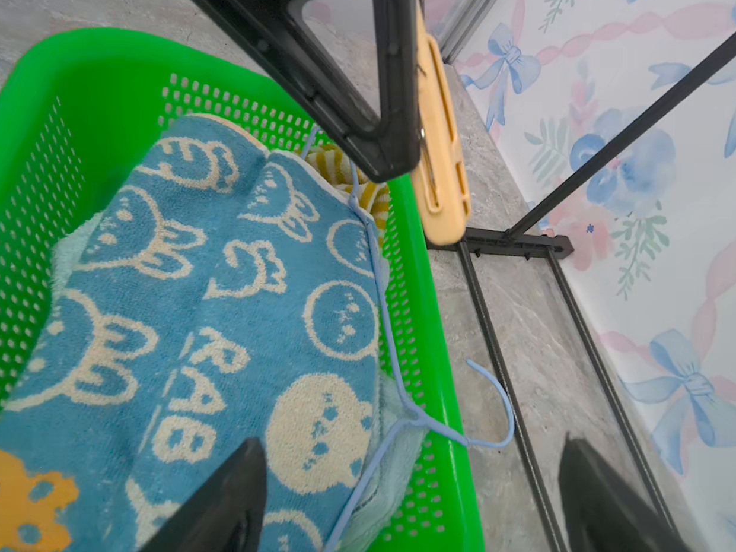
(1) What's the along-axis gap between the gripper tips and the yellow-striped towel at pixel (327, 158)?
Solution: The forward offset of the yellow-striped towel at pixel (327, 158) from the gripper's fingertips along the gripper's pointing direction is 10.8in.
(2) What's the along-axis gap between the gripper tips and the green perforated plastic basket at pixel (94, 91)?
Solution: The forward offset of the green perforated plastic basket at pixel (94, 91) from the gripper's fingertips along the gripper's pointing direction is 8.3in.
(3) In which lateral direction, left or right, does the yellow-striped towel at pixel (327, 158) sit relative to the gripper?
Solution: To center on the yellow-striped towel at pixel (327, 158), the arm must translate left.
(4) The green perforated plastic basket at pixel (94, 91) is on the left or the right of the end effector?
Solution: The green perforated plastic basket at pixel (94, 91) is positioned to the gripper's left.
